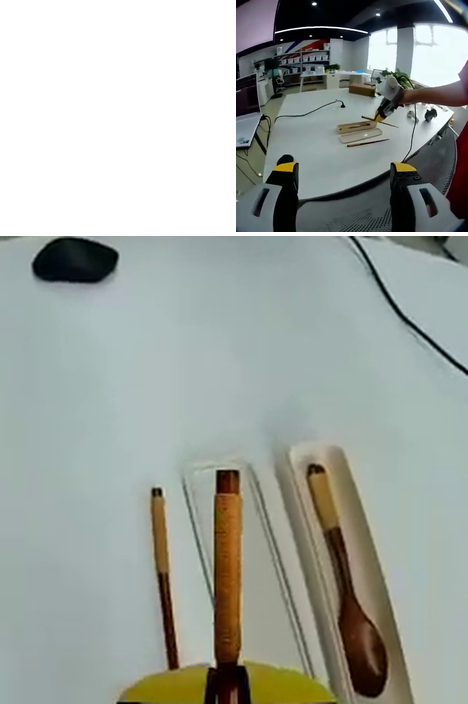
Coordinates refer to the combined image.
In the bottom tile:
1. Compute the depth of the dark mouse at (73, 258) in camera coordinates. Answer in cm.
About 34.5 cm
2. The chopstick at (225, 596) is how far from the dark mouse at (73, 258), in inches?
About 15.5 in
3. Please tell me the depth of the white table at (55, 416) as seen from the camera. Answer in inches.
About 11.2 in
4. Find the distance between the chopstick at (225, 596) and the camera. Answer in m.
About 0.119 m
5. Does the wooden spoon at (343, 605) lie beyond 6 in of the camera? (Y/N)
Y
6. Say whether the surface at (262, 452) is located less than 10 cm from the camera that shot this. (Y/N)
N
